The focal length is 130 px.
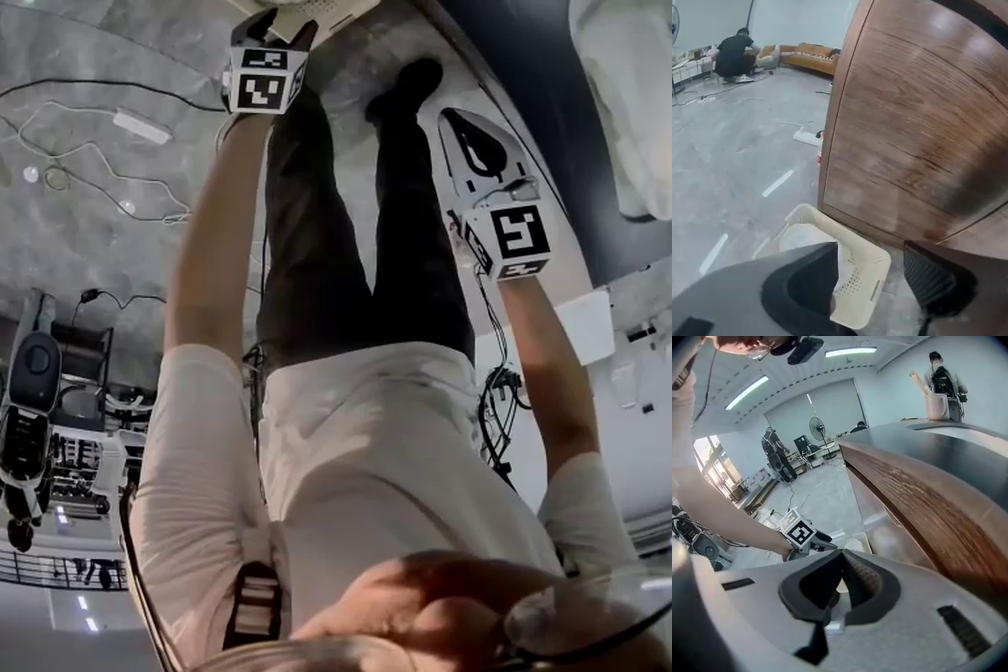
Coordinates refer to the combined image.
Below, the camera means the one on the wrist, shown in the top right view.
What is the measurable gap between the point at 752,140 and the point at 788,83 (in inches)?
62.25

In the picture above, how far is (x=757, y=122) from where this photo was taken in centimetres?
103.5

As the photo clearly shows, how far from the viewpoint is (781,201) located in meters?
0.62

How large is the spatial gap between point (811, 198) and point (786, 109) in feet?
3.35

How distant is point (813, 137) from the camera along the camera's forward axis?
3.212 ft

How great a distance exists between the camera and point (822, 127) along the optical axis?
115.1 cm

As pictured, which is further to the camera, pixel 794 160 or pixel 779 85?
pixel 779 85

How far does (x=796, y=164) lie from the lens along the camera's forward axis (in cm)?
79.8

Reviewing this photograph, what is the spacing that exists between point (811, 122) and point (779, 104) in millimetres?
503

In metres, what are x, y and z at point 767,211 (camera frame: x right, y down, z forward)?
(-0.339, 0.190, 0.569)

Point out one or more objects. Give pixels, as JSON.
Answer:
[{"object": "grey floor", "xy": [695, 180]}, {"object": "cream perforated basket", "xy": [858, 287]}]

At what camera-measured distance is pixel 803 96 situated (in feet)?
5.29

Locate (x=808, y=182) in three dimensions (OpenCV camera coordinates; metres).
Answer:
(-0.172, 0.074, 0.726)

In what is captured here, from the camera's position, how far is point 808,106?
1410 millimetres

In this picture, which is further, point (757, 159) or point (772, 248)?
point (757, 159)

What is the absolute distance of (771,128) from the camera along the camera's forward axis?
39.82 inches

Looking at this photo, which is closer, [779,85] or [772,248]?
[772,248]

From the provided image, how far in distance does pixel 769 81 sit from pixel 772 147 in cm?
175.0
